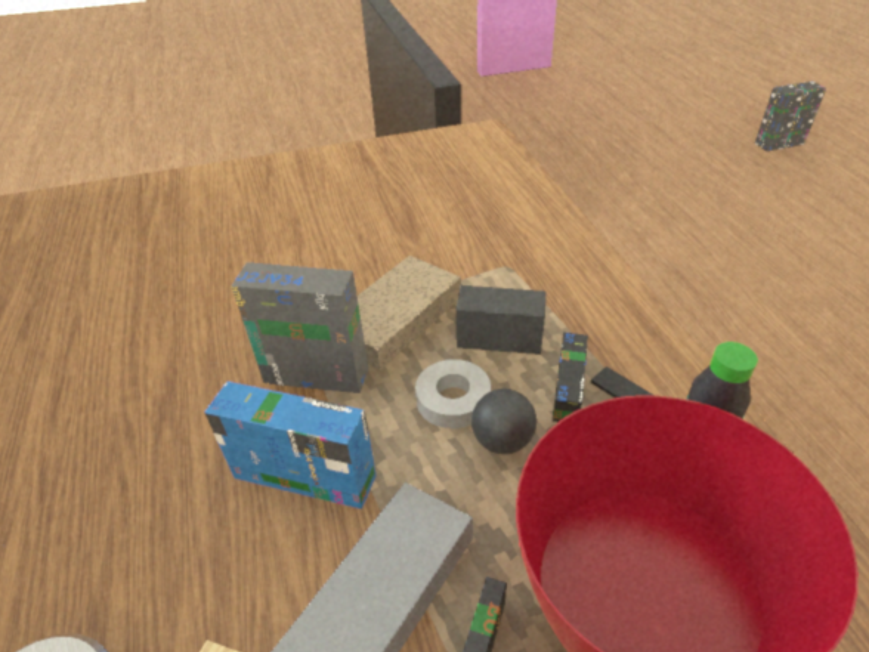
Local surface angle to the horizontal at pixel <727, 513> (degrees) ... 73
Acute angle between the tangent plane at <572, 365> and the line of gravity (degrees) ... 90
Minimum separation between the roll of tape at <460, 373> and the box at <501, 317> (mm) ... 35
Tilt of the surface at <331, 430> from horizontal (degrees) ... 1
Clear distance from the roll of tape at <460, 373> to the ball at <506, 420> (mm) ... 5
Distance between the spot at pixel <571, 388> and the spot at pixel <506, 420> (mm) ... 83
